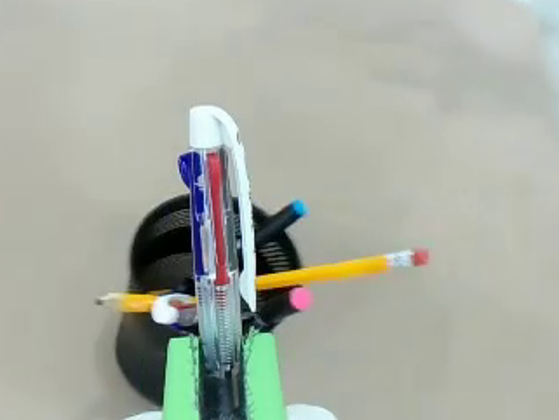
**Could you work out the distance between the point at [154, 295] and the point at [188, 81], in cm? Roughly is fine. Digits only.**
26

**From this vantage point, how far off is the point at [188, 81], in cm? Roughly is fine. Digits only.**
49

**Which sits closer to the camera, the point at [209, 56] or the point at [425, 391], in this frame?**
point at [425, 391]

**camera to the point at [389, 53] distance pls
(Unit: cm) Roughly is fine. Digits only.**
59

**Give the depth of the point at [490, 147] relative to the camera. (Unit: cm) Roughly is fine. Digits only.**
55

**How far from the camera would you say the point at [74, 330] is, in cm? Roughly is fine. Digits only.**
35

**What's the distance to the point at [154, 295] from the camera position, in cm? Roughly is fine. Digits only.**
28

